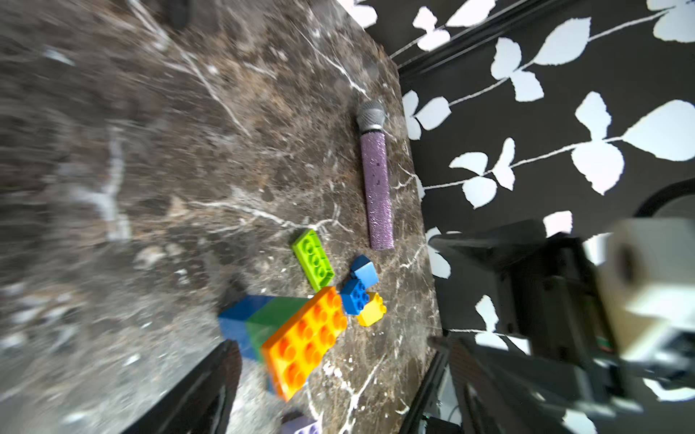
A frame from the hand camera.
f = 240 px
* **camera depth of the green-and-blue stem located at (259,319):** 16.9 cm.
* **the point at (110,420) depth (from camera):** 14.0 cm.
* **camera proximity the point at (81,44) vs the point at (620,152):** The point at (81,44).
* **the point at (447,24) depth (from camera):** 59.5 cm.
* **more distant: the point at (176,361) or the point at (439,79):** The point at (439,79).
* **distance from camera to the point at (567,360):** 14.6 cm.
